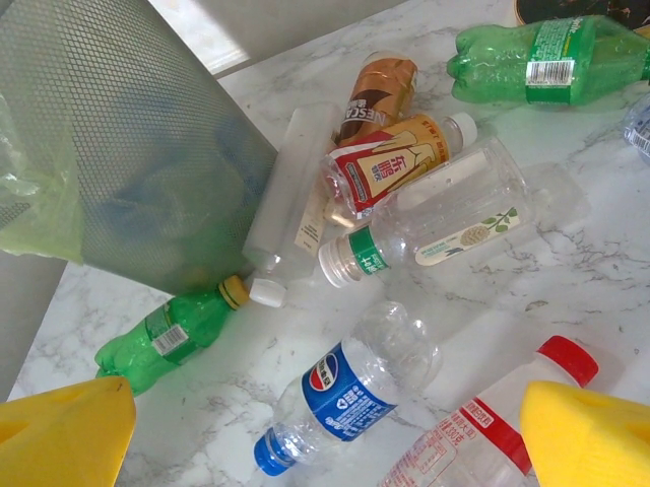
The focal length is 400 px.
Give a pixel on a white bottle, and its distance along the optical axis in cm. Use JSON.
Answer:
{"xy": [289, 193], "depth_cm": 37.4}

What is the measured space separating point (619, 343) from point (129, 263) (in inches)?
14.40

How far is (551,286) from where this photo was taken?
27.3cm

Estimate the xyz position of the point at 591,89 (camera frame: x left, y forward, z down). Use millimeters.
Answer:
(-197, 292, -116)

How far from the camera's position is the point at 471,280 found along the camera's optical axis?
30.4cm

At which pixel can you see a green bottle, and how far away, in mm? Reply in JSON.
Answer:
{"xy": [163, 340], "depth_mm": 373}

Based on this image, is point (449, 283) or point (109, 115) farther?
point (449, 283)

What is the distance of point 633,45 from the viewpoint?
271 millimetres

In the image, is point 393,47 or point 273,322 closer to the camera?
point 273,322

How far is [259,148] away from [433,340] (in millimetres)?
241

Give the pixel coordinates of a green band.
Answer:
[368, 251]

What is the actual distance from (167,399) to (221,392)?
0.075 meters

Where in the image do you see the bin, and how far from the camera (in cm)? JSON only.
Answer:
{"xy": [132, 152], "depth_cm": 27.9}

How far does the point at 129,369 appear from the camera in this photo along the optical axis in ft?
1.292

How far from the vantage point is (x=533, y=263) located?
286 millimetres

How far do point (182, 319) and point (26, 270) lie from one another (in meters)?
0.469

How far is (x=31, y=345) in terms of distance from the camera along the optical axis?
0.603 m

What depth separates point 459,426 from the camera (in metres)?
0.225

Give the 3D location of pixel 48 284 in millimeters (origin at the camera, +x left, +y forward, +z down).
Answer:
(465, 666, 64)

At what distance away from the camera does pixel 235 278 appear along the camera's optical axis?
406mm

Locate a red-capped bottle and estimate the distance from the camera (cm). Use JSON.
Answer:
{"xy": [488, 421], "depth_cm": 22.0}

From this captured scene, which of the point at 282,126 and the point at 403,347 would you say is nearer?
the point at 403,347

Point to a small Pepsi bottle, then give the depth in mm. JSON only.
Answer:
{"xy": [340, 401], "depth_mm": 257}
